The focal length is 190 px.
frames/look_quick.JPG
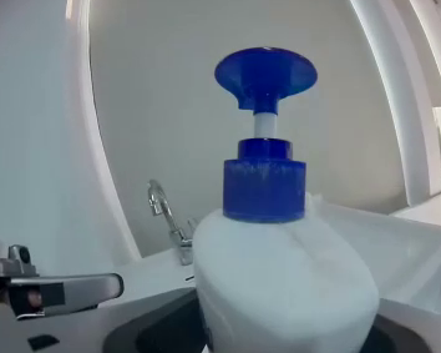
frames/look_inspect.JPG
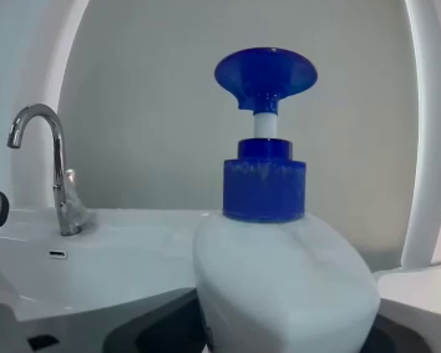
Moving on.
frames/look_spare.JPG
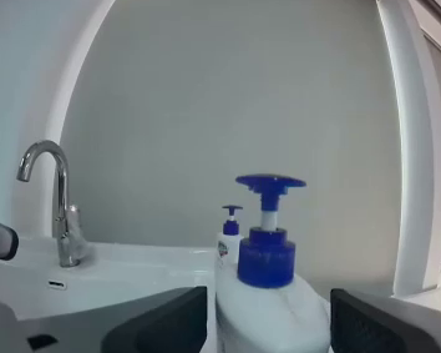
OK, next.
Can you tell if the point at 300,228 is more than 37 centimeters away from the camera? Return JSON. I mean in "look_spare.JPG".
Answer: {"estimate": true}
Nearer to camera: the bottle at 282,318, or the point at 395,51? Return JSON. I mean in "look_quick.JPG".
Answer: {"estimate": "bottle at 282,318"}
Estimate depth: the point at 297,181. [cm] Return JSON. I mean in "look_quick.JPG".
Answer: {"estimate_cm": 6.9}
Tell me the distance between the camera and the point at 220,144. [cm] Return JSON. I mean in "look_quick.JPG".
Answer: {"estimate_cm": 78.2}
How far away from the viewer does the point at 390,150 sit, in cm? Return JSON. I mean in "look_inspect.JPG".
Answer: {"estimate_cm": 62.2}
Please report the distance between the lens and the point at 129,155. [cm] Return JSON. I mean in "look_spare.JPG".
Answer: {"estimate_cm": 63.5}
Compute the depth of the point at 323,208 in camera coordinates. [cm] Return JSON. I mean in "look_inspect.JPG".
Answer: {"estimate_cm": 63.5}
